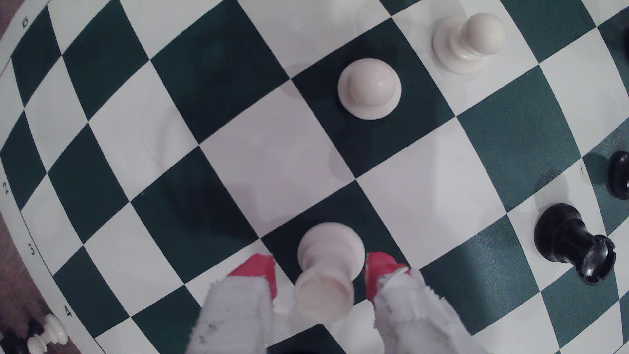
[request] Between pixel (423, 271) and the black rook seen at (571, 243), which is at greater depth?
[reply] Pixel (423, 271).
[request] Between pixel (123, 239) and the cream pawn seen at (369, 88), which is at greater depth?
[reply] Pixel (123, 239).
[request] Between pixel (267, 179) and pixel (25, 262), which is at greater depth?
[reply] Pixel (25, 262).
